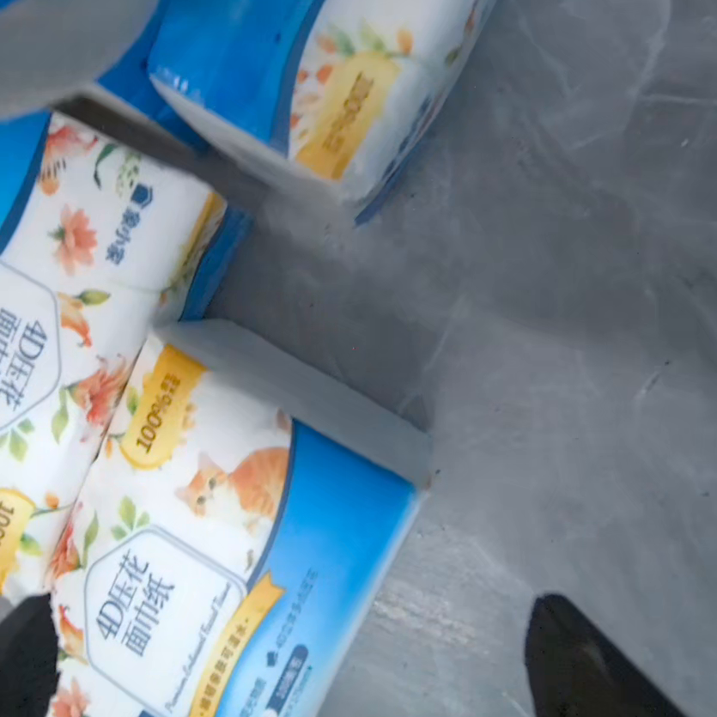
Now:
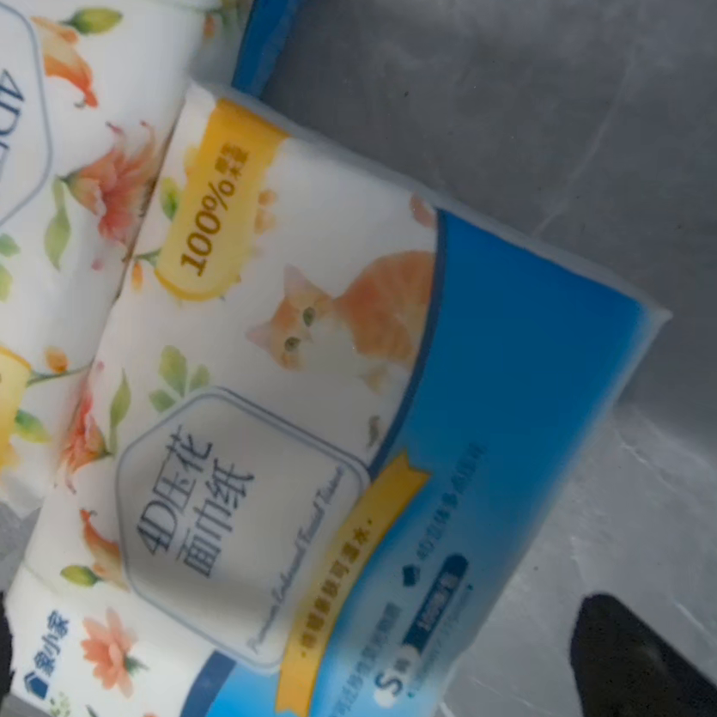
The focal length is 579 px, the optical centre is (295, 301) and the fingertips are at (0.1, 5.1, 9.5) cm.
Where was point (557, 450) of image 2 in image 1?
[361, 578]
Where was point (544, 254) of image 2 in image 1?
[359, 449]
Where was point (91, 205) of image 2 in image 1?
[82, 404]
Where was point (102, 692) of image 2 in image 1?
out of view
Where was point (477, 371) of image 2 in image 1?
[313, 524]
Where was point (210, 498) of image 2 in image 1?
[145, 600]
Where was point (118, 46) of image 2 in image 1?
[106, 312]
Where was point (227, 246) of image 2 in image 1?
[165, 436]
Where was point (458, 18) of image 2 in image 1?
[347, 257]
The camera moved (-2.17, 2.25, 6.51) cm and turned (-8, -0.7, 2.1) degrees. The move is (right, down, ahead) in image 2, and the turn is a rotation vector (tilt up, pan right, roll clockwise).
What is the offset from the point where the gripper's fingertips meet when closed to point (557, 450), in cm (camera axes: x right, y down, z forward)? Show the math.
Match in image 1: (361, 578)
Lens distortion: small
With the camera's turn undone = (361, 578) rotated by (8, 0.7, -2.1) degrees = (373, 482)
Disparity in x = 373 - 557 = -184 px
Pixels from centre = 373 - 295 = 78 px
Depth = (focal length * move right - pixels from centre * move ahead) / disparity = (579 * (-2.17) - 78 * 6.51) / (-184) = (-1256.43 - 507.78) / (-184) = -1764.21 / (-184) = 9.6 cm
Right of the camera: about 4.4 cm
Down from the camera: about 2.3 cm
Offset = (right, down, depth) - fingertips = (4.4, 2.3, 9.6) - (0.1, 5.1, 9.5) = (4.3, -2.8, 0.1) cm
Between the fingers? no
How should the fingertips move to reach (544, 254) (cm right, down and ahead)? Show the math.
Match in image 1: (359, 449)
Lens distortion: small
With the camera's turn undone = (359, 449) rotated by (8, 0.7, -2.1) degrees = (368, 363)
Disparity in x = 368 - 544 = -176 px
Pixels from centre = 368 - 295 = 73 px
Depth = (focal length * move right - pixels from centre * move ahead) / disparity = (579 * (-2.17) - 73 * 6.51) / (-176) = (-1256.43 - 475.23) / (-176) = -1731.66 / (-176) = 9.8 cm
Right of the camera = (x - centre x) * depth / focal length = (544 - 295) * 9.8 / 579 = 4.2 cm
Down from the camera = (y - centre y) * depth / focal length = (254 - 301) * 9.8 / 579 = -0.8 cm
Offset = (right, down, depth) - fingertips = (4.2, -0.8, 9.8) - (0.1, 5.1, 9.5) = (4.1, -5.9, 0.3) cm
Between the fingers? no
